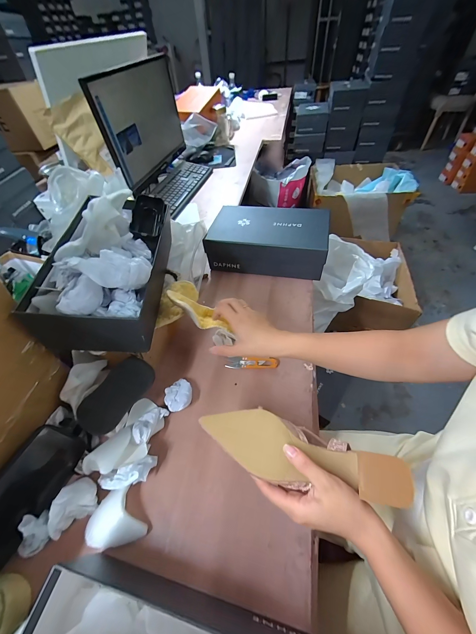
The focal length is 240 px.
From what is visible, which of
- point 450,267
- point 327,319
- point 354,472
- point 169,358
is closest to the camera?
point 354,472

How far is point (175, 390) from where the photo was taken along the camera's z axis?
43.9cm

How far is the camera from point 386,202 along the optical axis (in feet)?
4.182

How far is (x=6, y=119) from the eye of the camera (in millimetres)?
1518

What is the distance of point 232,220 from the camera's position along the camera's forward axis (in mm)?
641

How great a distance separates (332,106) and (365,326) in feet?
4.145

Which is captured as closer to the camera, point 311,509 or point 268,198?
point 311,509

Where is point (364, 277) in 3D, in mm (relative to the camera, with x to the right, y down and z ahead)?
(384, -121, 737)

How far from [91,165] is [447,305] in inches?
71.64

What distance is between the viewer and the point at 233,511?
0.336 meters

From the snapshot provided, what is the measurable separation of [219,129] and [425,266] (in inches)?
59.29

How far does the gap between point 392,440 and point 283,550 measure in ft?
0.888

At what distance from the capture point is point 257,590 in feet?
0.947

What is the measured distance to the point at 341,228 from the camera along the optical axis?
1.413 m

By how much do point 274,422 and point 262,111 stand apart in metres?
2.043

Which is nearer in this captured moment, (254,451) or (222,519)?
(254,451)

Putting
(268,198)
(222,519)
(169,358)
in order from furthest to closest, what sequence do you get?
(268,198) → (169,358) → (222,519)

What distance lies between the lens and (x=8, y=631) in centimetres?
26.6

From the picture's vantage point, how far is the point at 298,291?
587 millimetres

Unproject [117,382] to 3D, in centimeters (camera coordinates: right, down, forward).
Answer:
(-19.5, 10.6, 39.3)

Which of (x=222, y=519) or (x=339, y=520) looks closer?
(x=339, y=520)

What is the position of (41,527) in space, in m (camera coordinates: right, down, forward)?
(-0.264, 0.284, 0.327)

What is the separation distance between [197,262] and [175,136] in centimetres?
77.6
